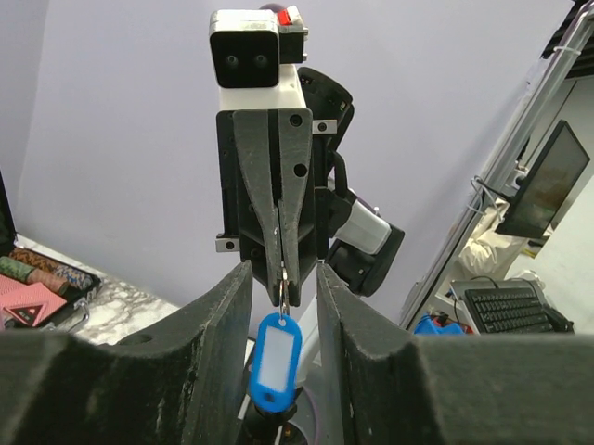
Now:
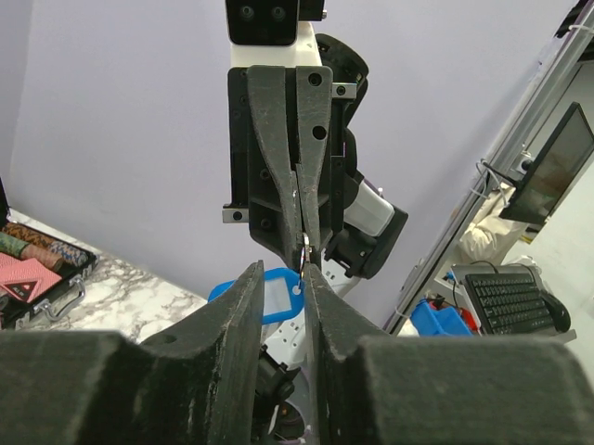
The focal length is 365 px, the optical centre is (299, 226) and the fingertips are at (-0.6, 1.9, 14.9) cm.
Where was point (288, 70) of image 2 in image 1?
[271, 112]
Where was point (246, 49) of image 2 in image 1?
[233, 92]
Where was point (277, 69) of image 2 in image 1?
[261, 112]
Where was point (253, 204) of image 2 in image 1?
[243, 236]
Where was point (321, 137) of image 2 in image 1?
[302, 174]
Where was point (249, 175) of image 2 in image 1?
[238, 209]
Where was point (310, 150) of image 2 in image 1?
[291, 188]
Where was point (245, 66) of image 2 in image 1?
[232, 109]
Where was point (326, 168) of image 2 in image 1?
[309, 201]
